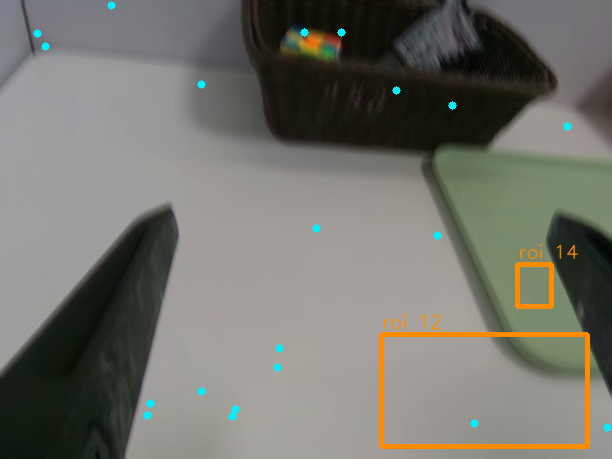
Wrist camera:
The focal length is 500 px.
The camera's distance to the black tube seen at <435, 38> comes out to 553 mm.
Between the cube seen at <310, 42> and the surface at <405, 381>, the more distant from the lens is the cube seen at <310, 42>.
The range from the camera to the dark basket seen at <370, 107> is 464 mm.
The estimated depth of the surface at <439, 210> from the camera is 445 mm.
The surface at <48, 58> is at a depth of 571 mm.
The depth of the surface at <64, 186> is 404 mm.
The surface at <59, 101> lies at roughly 504 mm from the camera.
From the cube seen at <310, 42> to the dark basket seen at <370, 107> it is 112 mm.
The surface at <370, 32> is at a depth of 574 mm.
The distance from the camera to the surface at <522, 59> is 509 mm.
